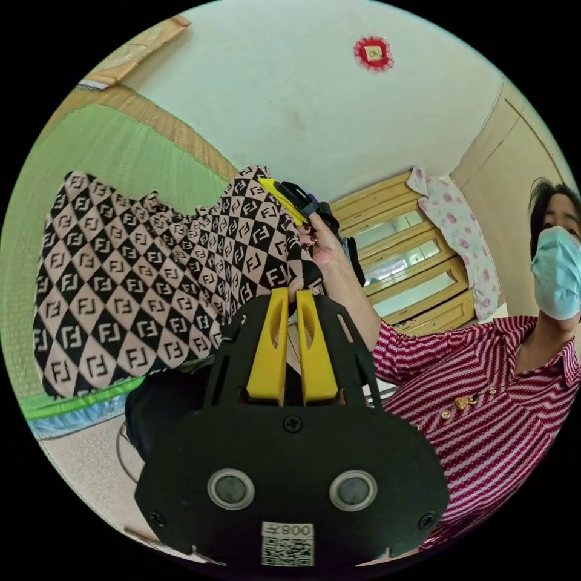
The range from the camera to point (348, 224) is 5ft.
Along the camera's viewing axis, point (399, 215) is 5ft out.
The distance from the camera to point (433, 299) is 4ft.
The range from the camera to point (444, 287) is 4ft.
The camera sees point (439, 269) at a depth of 5ft.
